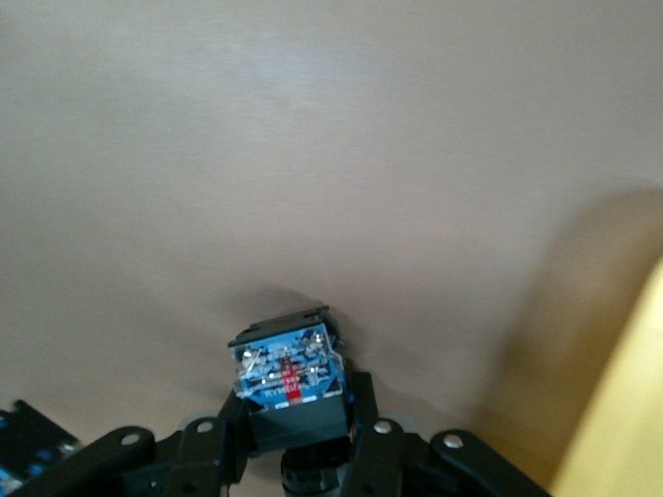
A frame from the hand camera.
<question>Depth estimate for the surface at (x=432, y=241), please.</question>
<answer>Around 0.153 m.</answer>
<question>depth of the surface at (x=308, y=187)</question>
<answer>Around 0.154 m.</answer>
<question>Estimate the distance from the camera to the surface at (x=644, y=391).</question>
<answer>Around 0.151 m.</answer>
<question>Give me the depth of the surface at (x=293, y=374).</question>
<answer>Around 0.129 m.</answer>
<question>At what distance from the camera does the surface at (x=366, y=364) appear?</question>
<answer>Around 0.161 m.</answer>
<question>What's the spatial distance between the surface at (x=432, y=241) and the surface at (x=410, y=243)?</question>
<answer>Around 0.008 m.</answer>
<question>Range to the surface at (x=150, y=52)?</question>
<answer>Around 0.152 m.</answer>
<question>distance the surface at (x=293, y=374) and the surface at (x=150, y=52)</question>
<answer>Around 0.131 m.</answer>
